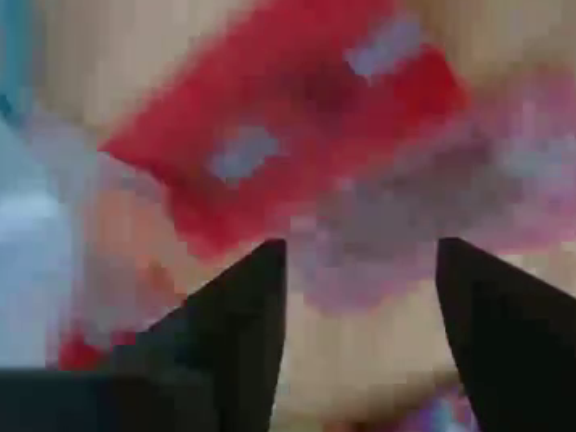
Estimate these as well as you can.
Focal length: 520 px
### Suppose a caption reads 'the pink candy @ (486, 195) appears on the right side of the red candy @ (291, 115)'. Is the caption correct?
Yes.

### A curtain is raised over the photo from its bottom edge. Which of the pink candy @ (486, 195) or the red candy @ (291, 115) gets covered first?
The pink candy.

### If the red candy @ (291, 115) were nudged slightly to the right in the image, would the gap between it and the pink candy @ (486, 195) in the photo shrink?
Yes.

